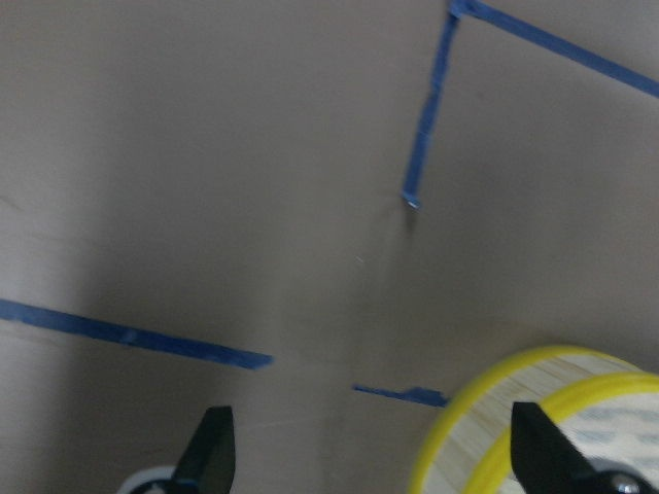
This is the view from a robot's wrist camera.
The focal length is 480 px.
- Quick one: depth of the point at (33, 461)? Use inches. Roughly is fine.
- approx. 10 in
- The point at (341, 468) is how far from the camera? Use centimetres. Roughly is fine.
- approx. 30 cm
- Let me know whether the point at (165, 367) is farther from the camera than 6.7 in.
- yes
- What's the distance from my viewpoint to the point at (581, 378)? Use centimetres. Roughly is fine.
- approx. 27 cm
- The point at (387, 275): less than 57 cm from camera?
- yes
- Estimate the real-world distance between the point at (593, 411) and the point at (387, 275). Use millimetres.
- approx. 143 mm
